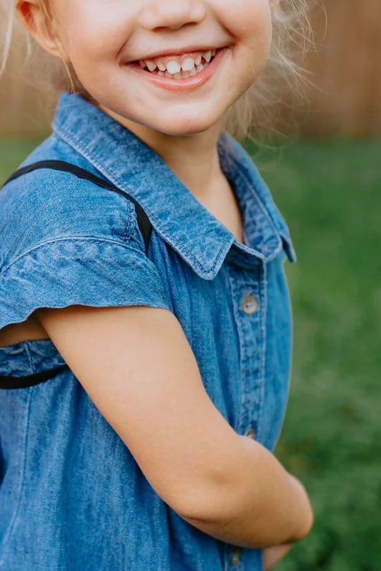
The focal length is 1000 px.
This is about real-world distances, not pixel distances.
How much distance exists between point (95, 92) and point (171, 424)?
0.37 metres

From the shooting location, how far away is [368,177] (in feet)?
21.9

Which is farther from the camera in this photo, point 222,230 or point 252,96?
point 252,96

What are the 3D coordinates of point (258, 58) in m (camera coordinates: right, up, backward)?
(0.08, 0.26, -1.12)

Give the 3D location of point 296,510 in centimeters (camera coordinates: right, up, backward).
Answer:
(12, -26, -121)

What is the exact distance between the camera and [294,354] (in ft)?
13.0

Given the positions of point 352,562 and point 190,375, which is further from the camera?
point 352,562

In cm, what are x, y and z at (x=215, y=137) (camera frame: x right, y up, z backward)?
(3, 18, -124)

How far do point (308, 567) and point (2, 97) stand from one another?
196 inches

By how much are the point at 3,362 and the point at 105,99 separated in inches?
12.2

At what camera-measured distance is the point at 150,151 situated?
1147 mm

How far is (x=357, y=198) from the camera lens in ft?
19.9

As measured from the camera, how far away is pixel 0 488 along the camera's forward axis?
1.16 metres

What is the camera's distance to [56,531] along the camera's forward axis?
1079 mm

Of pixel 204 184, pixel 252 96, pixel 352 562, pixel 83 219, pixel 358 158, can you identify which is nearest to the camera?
pixel 83 219

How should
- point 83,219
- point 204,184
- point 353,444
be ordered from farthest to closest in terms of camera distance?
point 353,444 → point 204,184 → point 83,219

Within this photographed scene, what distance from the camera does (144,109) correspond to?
3.56ft

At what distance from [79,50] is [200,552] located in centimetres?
59

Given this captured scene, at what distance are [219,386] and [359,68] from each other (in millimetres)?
7161

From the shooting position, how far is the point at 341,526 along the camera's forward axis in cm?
282

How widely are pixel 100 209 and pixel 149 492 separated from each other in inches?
12.8

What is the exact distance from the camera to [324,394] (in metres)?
3.59

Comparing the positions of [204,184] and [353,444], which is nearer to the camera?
[204,184]
